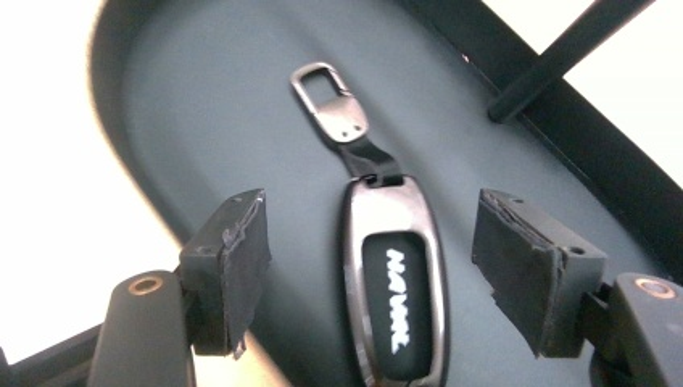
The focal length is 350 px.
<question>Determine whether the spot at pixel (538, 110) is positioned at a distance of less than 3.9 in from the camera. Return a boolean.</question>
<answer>False</answer>
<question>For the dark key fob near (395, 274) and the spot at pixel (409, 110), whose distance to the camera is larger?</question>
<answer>The spot at pixel (409, 110).</answer>
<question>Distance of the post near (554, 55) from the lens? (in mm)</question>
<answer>~124 mm.</answer>
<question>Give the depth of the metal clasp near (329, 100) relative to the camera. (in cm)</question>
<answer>~16.4 cm.</answer>
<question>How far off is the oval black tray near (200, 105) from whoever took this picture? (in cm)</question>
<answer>~15.9 cm.</answer>
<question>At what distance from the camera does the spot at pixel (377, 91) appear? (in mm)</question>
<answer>~167 mm.</answer>
